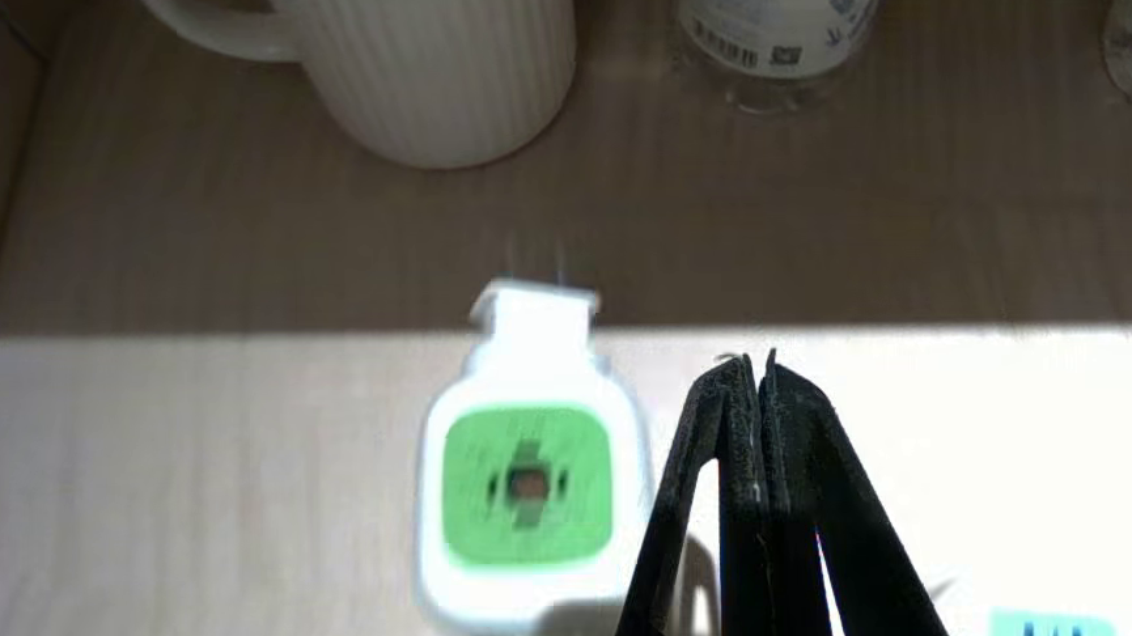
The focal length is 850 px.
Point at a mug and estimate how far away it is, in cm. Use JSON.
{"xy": [420, 22], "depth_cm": 22.9}
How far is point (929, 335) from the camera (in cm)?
27.7
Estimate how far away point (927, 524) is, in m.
0.257
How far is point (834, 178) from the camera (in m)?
0.296
